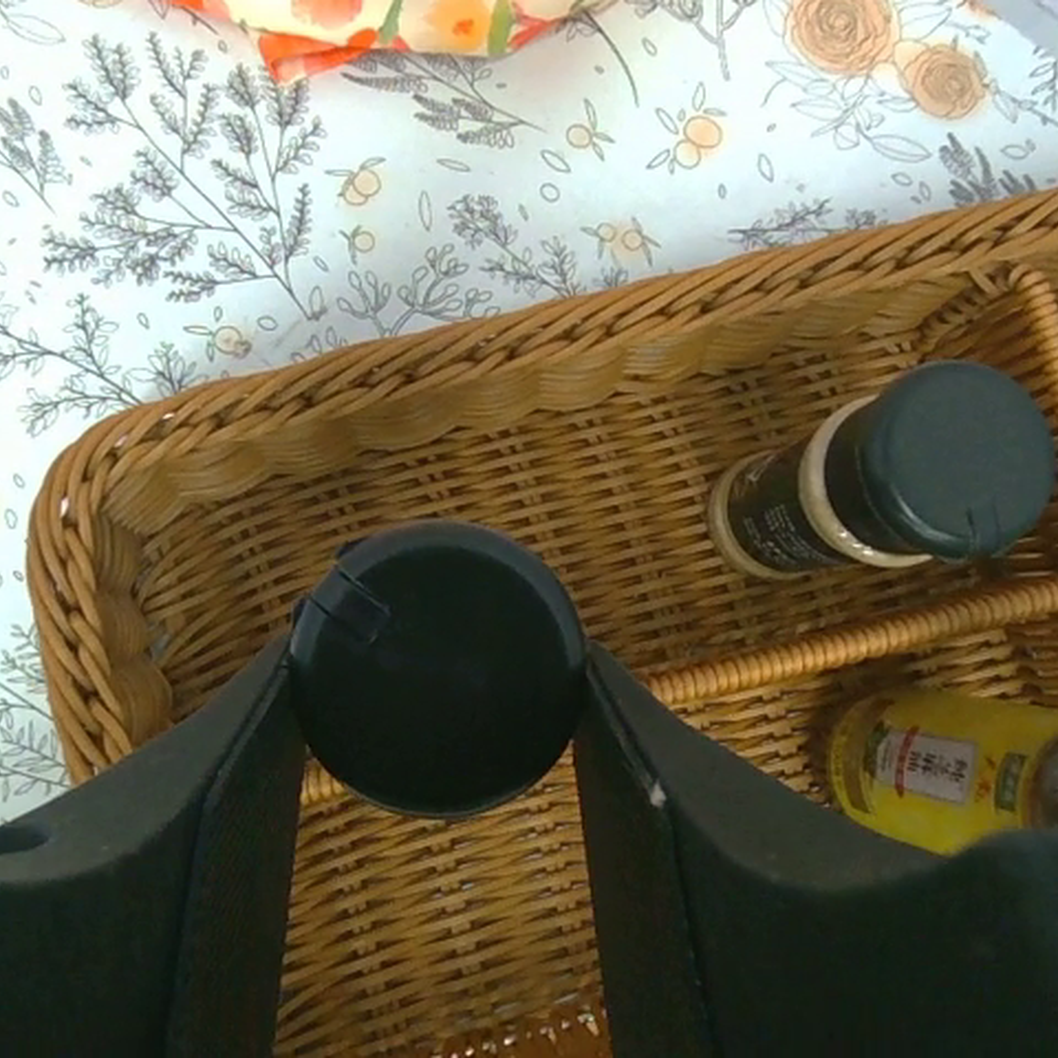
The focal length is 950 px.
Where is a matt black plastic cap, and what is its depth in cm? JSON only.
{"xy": [437, 633], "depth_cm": 12.4}
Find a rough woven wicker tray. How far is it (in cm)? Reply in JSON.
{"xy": [554, 419], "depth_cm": 29.6}
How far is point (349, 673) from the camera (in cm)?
12.4
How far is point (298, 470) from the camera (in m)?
0.28
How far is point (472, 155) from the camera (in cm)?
31.5
